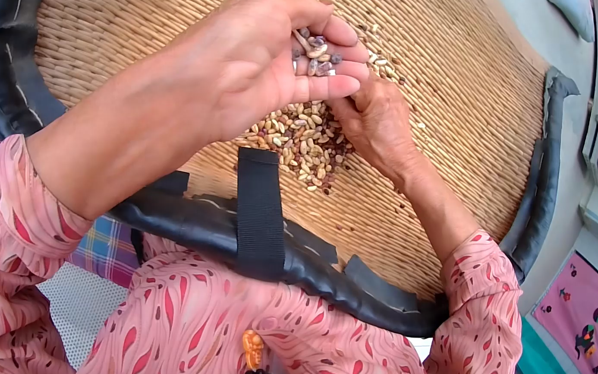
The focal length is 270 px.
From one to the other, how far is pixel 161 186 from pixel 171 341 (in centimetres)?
10.2

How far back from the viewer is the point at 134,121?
85 mm

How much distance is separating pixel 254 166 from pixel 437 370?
26.4cm

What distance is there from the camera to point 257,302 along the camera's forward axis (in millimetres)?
175

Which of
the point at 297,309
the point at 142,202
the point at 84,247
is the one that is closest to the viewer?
the point at 142,202

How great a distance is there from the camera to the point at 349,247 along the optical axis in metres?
0.33

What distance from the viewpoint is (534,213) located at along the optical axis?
27.6cm

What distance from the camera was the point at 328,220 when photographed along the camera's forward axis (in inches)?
12.98

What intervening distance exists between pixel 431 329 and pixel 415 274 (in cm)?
9.7

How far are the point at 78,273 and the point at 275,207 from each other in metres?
0.56

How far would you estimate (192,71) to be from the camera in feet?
0.28

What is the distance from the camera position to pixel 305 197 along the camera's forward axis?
0.32m

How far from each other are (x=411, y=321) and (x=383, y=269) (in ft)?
0.34

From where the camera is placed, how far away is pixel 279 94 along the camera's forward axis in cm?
15.1

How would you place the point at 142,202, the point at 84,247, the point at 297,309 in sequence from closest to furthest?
1. the point at 142,202
2. the point at 297,309
3. the point at 84,247

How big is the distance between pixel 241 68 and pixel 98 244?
0.51m

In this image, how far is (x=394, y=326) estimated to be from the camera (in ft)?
0.72

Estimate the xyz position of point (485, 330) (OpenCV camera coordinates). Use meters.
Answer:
(0.180, 0.129, 0.177)

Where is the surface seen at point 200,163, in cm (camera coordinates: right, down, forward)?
(-10.0, -2.5, 25.8)

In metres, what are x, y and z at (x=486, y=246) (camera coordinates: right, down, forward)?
(0.180, 0.052, 0.202)

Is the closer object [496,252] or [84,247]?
[496,252]
